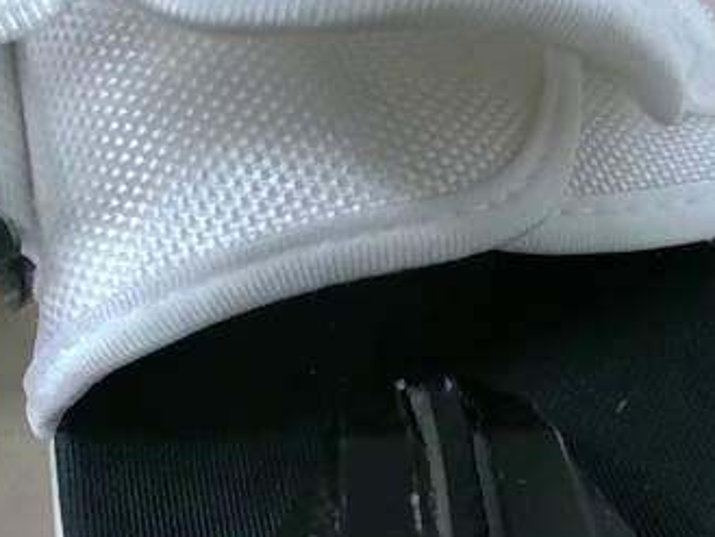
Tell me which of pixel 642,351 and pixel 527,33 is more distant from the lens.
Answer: Farther: pixel 642,351
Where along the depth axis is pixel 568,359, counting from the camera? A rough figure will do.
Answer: It's 10 centimeters away.
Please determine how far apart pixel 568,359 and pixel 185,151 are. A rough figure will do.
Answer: Looks like 5 centimeters.
